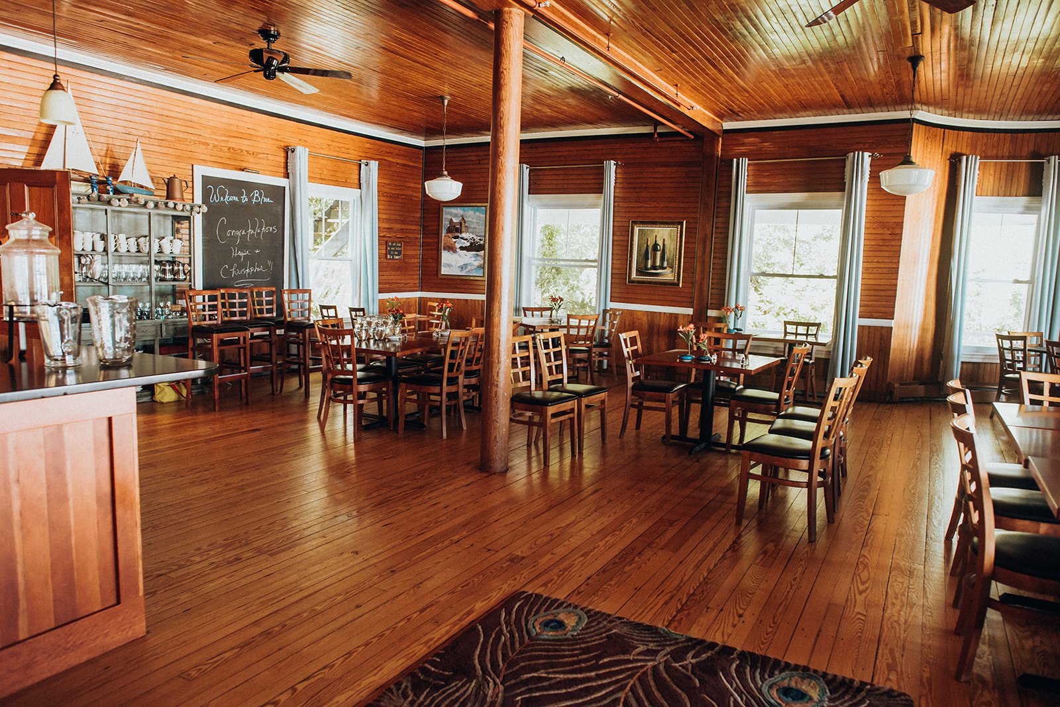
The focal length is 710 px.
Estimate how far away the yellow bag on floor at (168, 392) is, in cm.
752.7
